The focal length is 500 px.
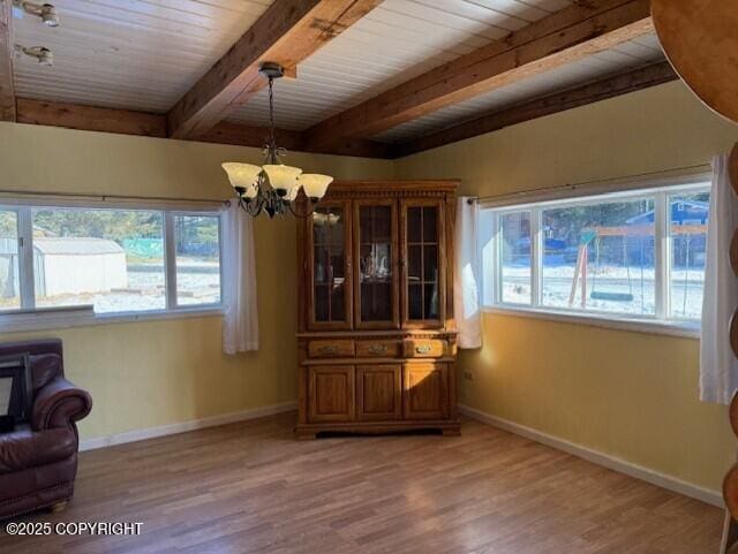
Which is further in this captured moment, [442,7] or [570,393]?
[570,393]

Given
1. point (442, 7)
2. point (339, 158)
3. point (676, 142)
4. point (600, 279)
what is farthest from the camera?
point (339, 158)

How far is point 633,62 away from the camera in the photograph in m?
3.03

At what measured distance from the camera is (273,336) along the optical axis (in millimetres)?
4605

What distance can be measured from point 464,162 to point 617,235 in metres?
1.49

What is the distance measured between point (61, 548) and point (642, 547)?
9.37 ft

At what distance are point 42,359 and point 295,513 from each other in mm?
1997

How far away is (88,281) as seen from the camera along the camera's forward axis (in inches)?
152

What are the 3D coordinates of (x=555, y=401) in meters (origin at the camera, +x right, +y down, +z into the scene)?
(1.37, 0.92, 3.70)

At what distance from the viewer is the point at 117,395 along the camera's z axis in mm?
3910

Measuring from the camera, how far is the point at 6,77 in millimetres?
2803

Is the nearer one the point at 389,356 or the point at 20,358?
the point at 20,358

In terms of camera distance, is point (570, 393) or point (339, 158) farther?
point (339, 158)

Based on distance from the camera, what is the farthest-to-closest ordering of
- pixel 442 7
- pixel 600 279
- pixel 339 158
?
pixel 339 158, pixel 600 279, pixel 442 7

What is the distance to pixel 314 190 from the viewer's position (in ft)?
9.27

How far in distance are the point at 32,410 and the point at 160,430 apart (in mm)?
1253

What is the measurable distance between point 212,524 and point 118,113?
3.05 m

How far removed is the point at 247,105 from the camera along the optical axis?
381 cm

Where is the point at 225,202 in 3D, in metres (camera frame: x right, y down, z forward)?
(-1.22, -0.64, 4.26)

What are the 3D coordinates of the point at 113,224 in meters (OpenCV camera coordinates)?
(-2.00, -0.42, 3.93)

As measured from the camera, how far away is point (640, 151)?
309 cm

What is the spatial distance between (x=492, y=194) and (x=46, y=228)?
3.43 m

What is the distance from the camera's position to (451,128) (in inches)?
178
